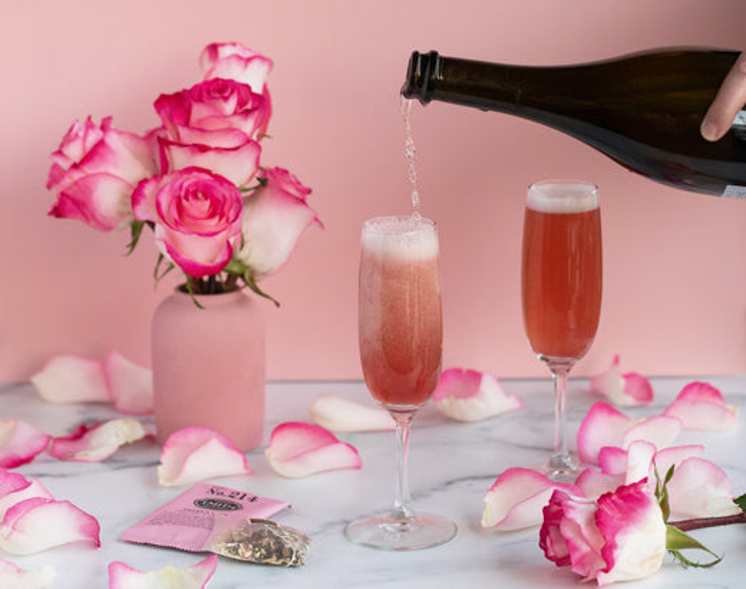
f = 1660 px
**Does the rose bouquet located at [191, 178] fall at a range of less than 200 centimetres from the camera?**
Yes

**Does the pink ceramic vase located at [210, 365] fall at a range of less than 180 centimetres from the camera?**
Yes

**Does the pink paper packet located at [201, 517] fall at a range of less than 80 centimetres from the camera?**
No

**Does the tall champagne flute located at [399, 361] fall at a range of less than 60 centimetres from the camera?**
No

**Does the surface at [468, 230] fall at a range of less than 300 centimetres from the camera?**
Yes

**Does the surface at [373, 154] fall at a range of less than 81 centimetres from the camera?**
No

